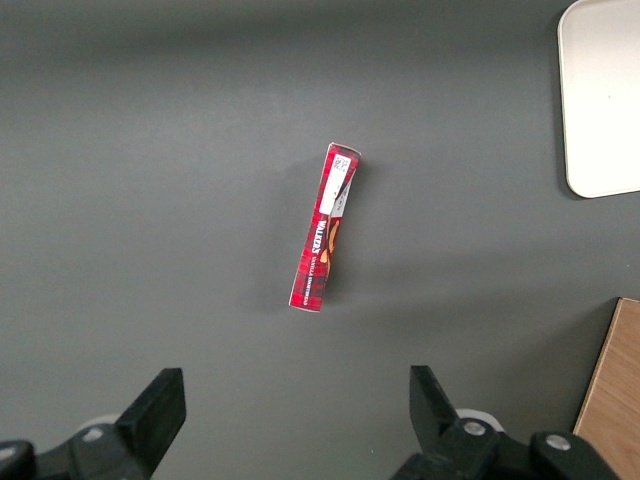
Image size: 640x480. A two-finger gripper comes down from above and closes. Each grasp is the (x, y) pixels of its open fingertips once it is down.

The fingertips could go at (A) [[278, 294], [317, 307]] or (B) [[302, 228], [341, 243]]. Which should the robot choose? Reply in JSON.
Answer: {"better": "B", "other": "off_balance"}

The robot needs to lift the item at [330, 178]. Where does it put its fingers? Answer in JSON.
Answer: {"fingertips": [[303, 222], [344, 232]]}

